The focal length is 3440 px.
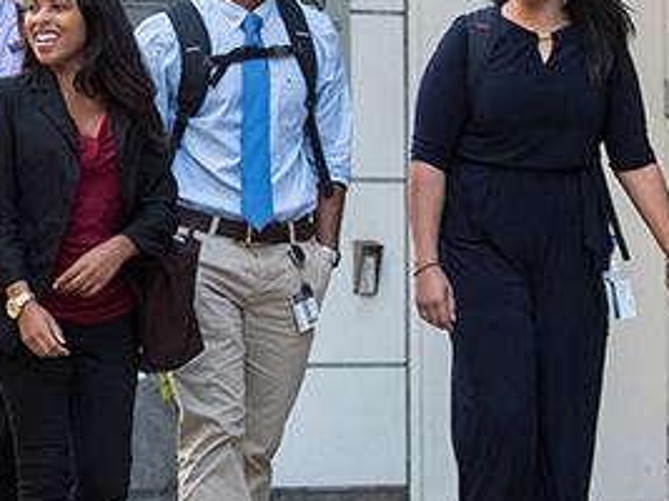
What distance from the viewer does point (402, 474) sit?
533 inches

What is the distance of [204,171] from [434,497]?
458 centimetres

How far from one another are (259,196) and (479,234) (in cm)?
62

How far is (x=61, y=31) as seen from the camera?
28.2ft

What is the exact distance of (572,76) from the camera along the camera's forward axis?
9425 millimetres

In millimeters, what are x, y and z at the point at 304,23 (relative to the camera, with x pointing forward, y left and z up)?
(9506, 82, 626)

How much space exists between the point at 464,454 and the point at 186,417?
80 centimetres

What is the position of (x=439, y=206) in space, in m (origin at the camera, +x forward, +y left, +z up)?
(9.43, -0.29, 0.12)

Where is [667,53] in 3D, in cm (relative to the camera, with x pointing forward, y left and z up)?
(1423, -137, 81)

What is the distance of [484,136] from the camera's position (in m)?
9.44

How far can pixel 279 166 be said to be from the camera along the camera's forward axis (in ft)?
30.6

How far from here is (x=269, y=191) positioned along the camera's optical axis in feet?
30.5

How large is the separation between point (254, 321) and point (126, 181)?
794 millimetres

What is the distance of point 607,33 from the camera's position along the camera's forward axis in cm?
950

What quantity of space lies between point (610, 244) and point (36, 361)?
1.75m

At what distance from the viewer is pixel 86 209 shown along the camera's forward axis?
8.62 meters

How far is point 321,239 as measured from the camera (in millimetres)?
9487

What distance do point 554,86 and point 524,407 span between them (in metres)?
0.88
